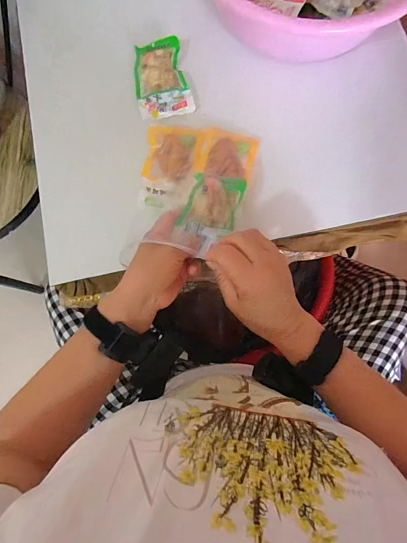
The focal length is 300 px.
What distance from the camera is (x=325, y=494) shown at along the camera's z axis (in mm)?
190

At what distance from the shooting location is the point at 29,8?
1.565 feet

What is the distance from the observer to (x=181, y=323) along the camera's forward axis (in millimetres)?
608

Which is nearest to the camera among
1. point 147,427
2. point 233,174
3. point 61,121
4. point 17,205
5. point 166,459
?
point 166,459

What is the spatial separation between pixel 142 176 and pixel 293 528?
1.322 ft

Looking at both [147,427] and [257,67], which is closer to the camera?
[147,427]

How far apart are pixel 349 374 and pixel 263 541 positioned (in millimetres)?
175

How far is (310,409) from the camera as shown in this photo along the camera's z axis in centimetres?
28.1

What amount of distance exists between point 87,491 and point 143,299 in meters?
0.165

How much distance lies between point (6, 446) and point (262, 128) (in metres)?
0.498

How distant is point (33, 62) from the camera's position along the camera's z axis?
478 mm

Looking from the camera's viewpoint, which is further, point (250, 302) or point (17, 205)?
point (17, 205)

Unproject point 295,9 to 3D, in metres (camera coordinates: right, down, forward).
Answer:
(0.125, -0.355, 0.412)

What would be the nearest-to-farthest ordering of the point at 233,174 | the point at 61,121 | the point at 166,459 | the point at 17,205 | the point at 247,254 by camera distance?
the point at 166,459 < the point at 247,254 < the point at 233,174 < the point at 61,121 < the point at 17,205

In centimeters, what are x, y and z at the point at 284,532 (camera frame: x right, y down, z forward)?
(4.6, 14.8, 17.3)

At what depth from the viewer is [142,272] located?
315mm

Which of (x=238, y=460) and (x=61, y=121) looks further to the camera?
(x=61, y=121)

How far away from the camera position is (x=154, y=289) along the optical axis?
1.046ft

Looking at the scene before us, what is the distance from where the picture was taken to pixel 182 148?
0.442 m

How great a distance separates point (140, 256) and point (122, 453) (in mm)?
178

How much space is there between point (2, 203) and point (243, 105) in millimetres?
465

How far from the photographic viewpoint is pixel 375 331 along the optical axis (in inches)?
18.62

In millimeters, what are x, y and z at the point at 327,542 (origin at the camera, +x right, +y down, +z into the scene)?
(66, 144, 162)
